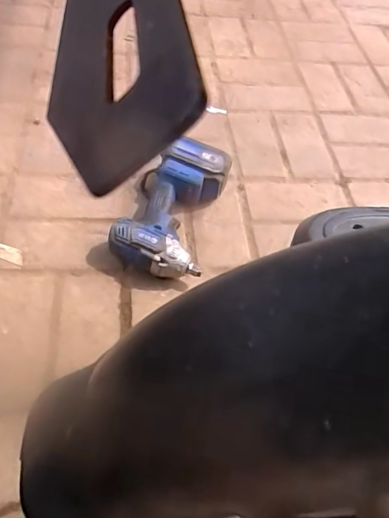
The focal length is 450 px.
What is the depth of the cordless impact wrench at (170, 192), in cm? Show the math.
Opposite edges: (189, 138), (151, 276)
True span parallel to the image plane ≈ 23.0 cm
Span in pixels = √((189 - 151)² + (276 - 138)²) = 143 px
Depth = focal length · true span / span in pixels = 450 · 23.0 / 143 = 72.4 cm
